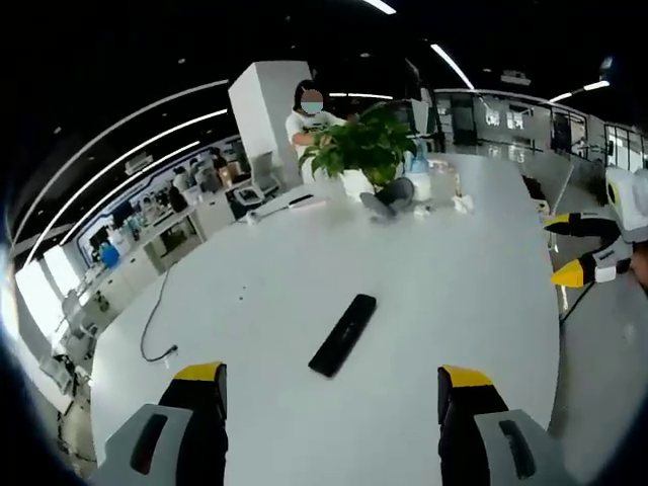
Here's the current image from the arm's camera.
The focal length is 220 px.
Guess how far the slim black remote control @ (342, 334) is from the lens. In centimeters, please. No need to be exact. 30 centimeters
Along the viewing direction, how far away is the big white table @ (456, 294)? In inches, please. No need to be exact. 12 inches
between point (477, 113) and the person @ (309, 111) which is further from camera point (477, 113)
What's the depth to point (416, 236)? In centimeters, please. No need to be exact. 48 centimeters
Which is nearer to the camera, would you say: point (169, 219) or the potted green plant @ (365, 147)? the potted green plant @ (365, 147)
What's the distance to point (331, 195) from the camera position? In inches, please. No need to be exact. 35 inches
